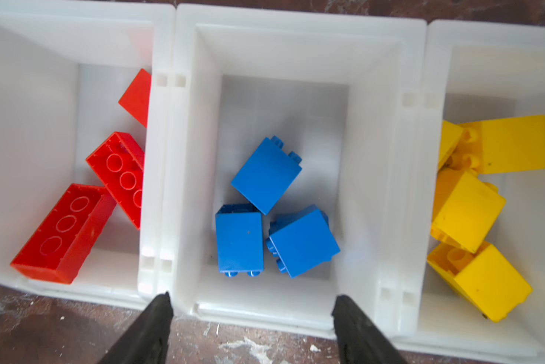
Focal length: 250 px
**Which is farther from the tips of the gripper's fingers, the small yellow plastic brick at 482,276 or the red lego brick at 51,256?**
The small yellow plastic brick.

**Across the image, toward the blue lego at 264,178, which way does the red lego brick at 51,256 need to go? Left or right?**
Right.

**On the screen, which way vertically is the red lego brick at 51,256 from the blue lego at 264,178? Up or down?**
Down.

